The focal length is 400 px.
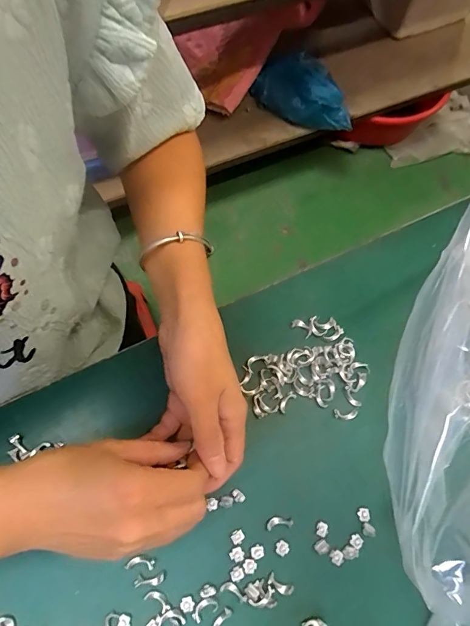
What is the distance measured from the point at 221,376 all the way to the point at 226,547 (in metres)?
0.137

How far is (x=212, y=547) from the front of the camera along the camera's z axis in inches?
11.53

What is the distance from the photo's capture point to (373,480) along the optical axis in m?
0.315

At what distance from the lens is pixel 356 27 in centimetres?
130.8

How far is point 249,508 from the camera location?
303 millimetres

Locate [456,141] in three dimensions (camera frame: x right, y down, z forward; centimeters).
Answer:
(74.3, -57.8, 133.5)

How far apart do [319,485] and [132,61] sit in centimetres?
32.0

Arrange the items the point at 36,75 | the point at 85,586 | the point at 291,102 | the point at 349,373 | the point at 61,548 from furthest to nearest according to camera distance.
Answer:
the point at 291,102
the point at 349,373
the point at 85,586
the point at 61,548
the point at 36,75

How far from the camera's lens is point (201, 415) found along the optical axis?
0.254m

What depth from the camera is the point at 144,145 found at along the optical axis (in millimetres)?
318

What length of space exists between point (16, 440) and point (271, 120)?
1.040 m

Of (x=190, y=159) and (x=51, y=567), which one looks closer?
(x=51, y=567)

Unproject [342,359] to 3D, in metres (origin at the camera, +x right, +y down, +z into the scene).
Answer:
(0.093, 0.040, 0.342)

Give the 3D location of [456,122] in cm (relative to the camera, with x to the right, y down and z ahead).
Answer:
(75.2, -64.7, 134.7)

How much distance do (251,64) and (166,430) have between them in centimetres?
106.5

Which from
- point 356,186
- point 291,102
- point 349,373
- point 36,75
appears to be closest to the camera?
point 36,75

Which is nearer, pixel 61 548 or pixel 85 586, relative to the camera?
pixel 61 548

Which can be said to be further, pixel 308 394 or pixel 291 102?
pixel 291 102

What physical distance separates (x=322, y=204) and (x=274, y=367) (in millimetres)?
1015

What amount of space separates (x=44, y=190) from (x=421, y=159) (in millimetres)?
1347

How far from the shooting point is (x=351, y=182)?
49.88 inches

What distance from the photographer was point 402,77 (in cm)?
126.5

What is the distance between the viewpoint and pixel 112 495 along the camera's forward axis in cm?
21.7
